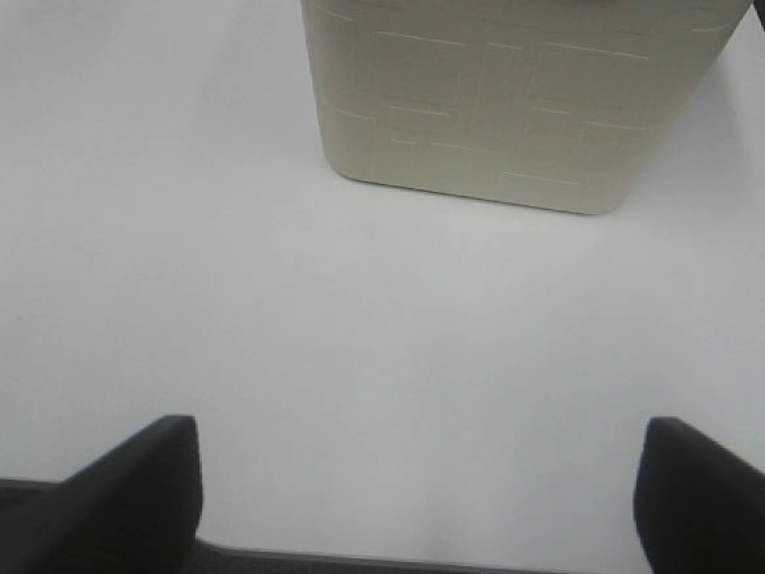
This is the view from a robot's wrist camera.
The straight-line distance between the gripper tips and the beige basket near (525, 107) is 11.7 inches.
